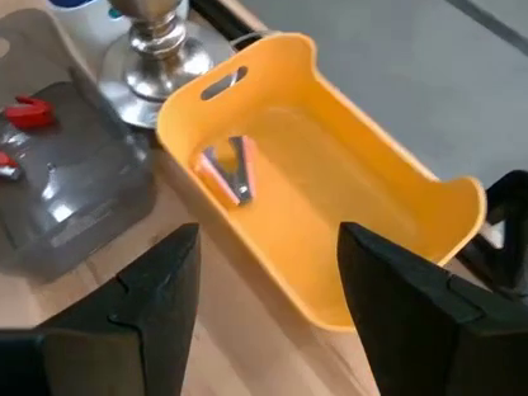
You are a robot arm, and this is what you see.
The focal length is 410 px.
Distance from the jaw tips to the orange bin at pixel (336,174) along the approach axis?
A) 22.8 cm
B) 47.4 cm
A)
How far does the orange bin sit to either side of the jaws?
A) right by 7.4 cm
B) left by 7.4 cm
A)
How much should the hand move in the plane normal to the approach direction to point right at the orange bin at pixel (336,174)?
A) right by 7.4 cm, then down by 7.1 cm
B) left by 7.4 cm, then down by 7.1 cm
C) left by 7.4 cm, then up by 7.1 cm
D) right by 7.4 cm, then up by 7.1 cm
A)
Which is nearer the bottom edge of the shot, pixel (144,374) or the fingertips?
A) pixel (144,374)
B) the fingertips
A)
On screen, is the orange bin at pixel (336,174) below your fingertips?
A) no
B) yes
A)
